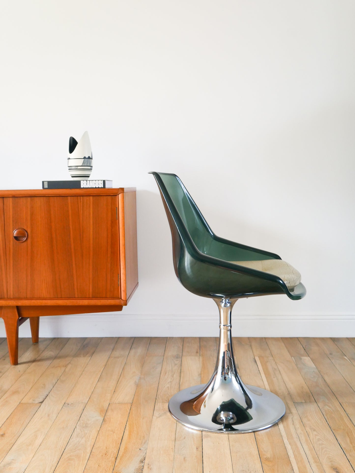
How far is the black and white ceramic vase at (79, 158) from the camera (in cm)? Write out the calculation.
Opposite edges: (83, 133), (86, 180)
Real span ≈ 22.1 cm
Span in pixels = √((86 - 83)² + (180 - 133)²) = 47 px
Focal length ≈ 420 px
Depth = focal length × real span / span in pixels = 420 × 22.1 / 47 = 197.5 cm
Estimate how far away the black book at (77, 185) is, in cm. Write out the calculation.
Opposite edges: (42, 185), (112, 183)
Real span ≈ 31.5 cm
Span in pixels = √((112 - 42)² + (185 - 183)²) = 70 px
Depth = focal length × real span / span in pixels = 420 × 31.5 / 70 = 189.0 cm
